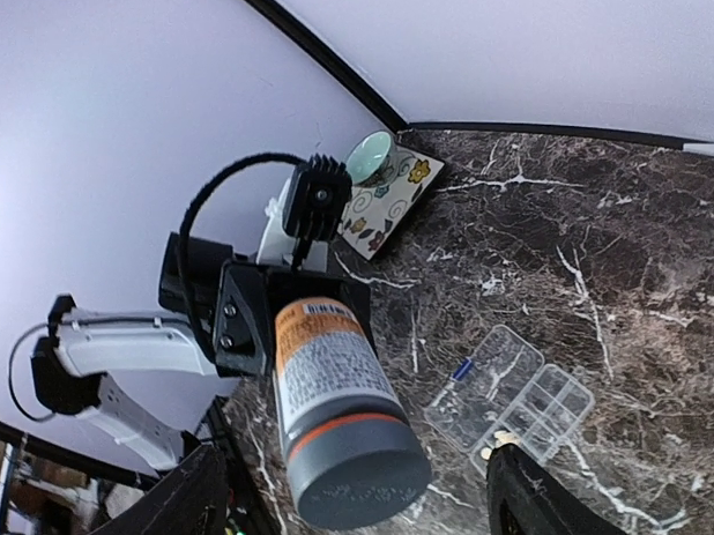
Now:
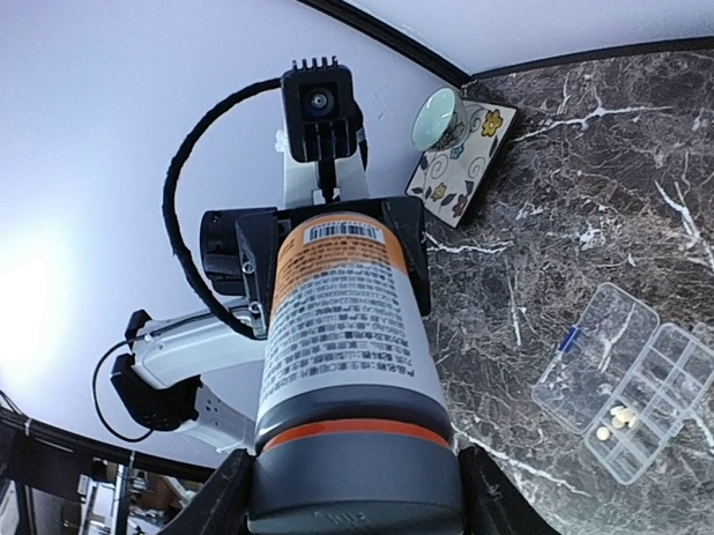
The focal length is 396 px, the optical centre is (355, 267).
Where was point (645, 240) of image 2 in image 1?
[540, 294]
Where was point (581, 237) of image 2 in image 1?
[484, 284]
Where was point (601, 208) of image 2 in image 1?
[505, 262]
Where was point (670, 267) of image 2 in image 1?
[559, 319]
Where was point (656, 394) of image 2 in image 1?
[536, 422]
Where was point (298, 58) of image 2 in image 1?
[255, 75]
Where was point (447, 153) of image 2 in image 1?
[372, 191]
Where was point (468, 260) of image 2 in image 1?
[376, 291]
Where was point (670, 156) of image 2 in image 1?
[573, 226]
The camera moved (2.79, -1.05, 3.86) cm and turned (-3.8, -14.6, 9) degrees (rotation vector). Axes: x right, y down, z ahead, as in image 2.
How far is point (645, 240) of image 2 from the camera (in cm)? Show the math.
Same point in image 1: (540, 294)
Lens distortion: too large to triangulate
Depth ~ 30.6 cm
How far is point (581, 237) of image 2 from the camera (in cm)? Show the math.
Same point in image 1: (484, 284)
Lens distortion: too large to triangulate
Depth ~ 37.9 cm
